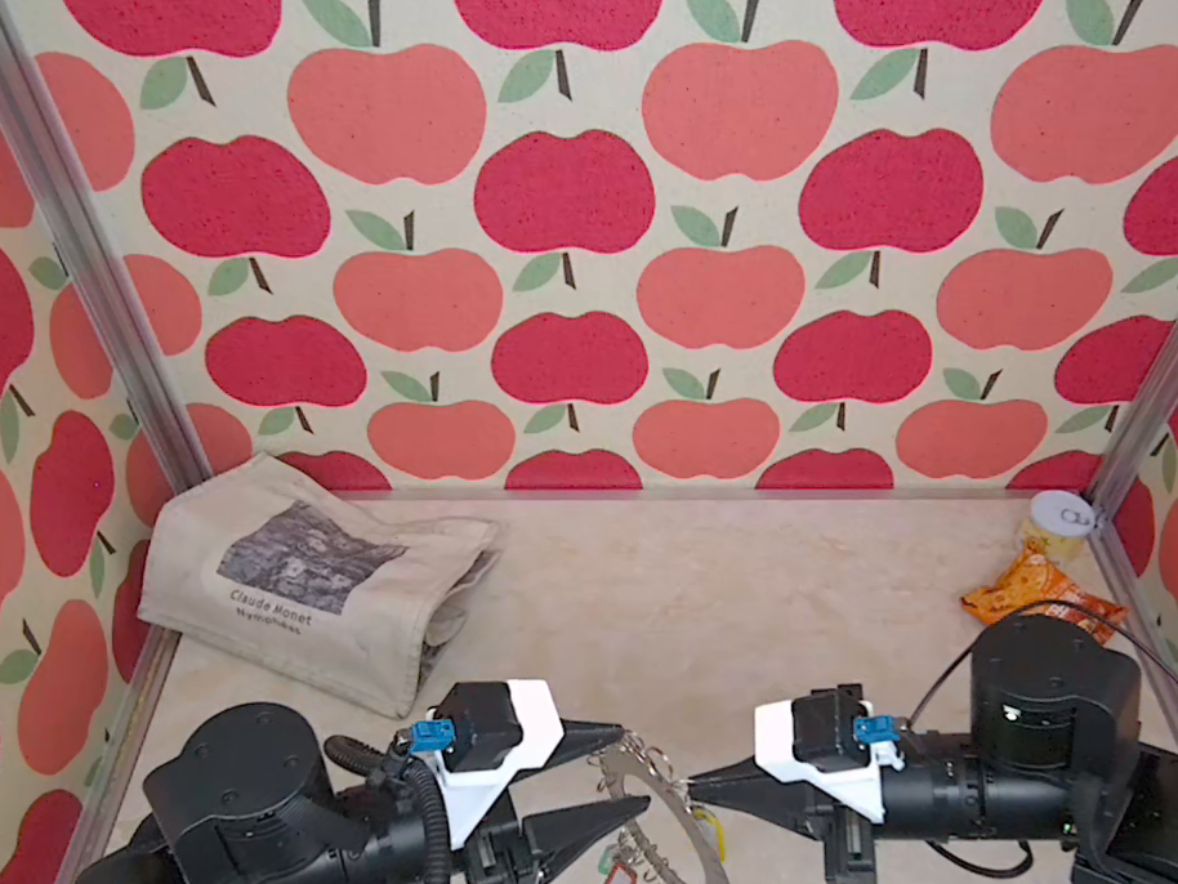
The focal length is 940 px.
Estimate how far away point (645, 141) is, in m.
0.95
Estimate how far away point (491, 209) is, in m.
1.00
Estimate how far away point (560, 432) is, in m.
1.21
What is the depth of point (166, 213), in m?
0.99
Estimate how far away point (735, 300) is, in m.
1.07
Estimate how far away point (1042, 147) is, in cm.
93.9
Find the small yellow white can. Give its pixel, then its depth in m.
(1058, 517), 1.137 m
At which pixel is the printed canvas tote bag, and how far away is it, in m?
(268, 566), 1.061 m
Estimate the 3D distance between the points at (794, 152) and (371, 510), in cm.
66.2
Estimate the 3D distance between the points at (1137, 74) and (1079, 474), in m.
0.51
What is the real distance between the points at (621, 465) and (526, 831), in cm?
85.5
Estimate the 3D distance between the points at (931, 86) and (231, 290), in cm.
76.1
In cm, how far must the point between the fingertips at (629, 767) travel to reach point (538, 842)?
8.1
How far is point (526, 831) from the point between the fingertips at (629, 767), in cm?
8.3
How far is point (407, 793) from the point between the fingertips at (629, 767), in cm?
12.1
